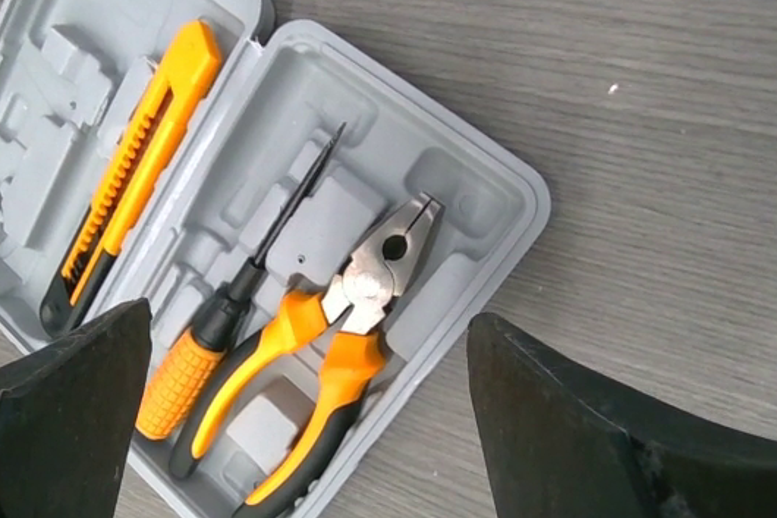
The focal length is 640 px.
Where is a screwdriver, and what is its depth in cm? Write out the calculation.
Pixel: (204, 342)
Edges: (143, 435), (343, 128)
Apparent size = √((343 − 143)² + (435 − 128)²) = 366 px
Physical size ≈ 15.6 cm
Distance from the camera = focal length × physical size ÷ apparent size = 640 × 15.6 ÷ 366 = 27.3 cm
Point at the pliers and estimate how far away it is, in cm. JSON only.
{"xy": [373, 278], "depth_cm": 23.1}
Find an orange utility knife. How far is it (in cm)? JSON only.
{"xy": [188, 68], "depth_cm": 25.0}
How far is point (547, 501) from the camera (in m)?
0.098
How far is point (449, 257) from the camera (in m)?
0.228
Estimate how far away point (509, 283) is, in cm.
23.4
